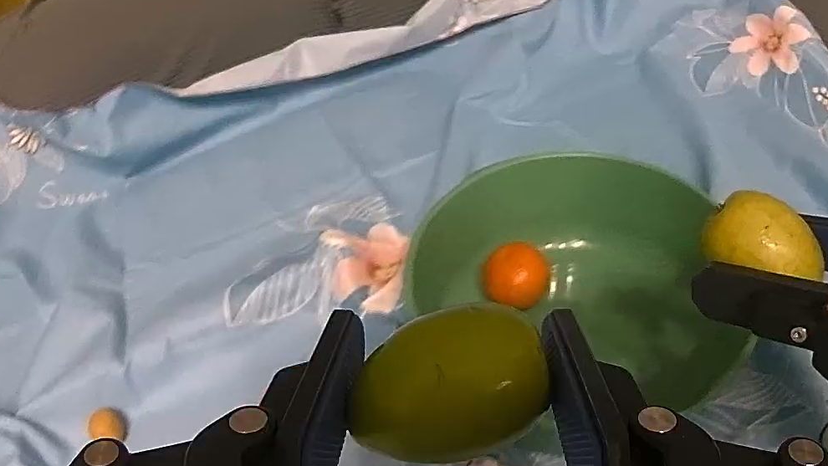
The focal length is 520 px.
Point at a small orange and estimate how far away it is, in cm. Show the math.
Pixel: (518, 268)
Edge pixels: (482, 268), (548, 280)
Apparent span = sqrt((548 - 482)^2 + (280 - 268)^2) = 67 px
True span: about 4.4 cm
Distance = focal length * true span / apparent span = 520 * 4.4 / 67 = 34.1 cm
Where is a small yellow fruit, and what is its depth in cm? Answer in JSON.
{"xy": [754, 230], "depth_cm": 13.3}
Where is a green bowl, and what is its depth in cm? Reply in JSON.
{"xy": [615, 226], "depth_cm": 36.9}
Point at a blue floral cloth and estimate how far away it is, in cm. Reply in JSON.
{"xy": [141, 253], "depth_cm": 39.7}
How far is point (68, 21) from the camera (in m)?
0.45
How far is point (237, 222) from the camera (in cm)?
42.8
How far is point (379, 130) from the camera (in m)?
0.52
